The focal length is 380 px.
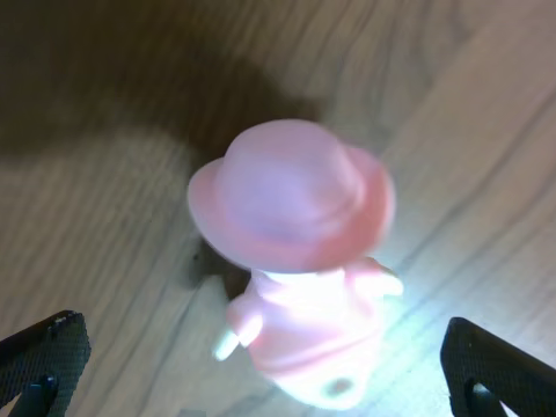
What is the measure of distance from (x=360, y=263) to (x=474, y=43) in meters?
0.100

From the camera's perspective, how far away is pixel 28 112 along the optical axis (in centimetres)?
12.7

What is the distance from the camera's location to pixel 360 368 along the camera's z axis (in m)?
0.144

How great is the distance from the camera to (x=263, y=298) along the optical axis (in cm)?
13.4

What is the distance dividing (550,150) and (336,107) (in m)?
0.104

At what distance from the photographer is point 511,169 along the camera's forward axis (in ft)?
0.569

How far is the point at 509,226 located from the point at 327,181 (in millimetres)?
126

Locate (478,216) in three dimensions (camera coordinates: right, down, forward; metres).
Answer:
(0.092, 0.003, 0.177)

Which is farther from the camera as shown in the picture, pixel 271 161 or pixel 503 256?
pixel 503 256

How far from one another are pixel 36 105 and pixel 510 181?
197 millimetres

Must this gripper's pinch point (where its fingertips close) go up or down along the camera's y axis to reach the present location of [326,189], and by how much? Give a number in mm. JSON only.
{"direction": "up", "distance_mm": 40}

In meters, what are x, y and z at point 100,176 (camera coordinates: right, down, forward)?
(-0.067, -0.012, 0.138)

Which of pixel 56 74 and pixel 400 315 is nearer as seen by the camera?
pixel 56 74

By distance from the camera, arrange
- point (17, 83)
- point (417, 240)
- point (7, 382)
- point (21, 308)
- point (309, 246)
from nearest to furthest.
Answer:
point (7, 382) < point (309, 246) < point (17, 83) < point (21, 308) < point (417, 240)

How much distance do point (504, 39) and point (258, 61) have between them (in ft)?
0.333

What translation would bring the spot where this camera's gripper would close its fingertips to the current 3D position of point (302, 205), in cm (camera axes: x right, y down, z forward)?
(1.1, -3.5, 0.6)

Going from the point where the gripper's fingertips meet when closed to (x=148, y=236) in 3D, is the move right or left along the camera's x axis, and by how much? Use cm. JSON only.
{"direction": "left", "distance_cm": 4.7}

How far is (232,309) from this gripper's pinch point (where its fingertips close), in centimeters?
4.6

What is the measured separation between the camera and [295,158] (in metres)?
0.102

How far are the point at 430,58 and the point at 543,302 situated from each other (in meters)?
0.141

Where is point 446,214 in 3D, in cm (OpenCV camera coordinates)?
(7.6, 0.3, 17.3)

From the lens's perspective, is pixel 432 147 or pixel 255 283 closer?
pixel 255 283

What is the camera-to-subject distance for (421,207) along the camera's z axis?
0.556ft

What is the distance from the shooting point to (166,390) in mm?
169

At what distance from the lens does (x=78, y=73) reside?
127 millimetres

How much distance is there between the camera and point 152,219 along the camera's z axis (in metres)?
0.146

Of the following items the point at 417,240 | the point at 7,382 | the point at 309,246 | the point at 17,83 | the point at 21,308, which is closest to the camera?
the point at 7,382
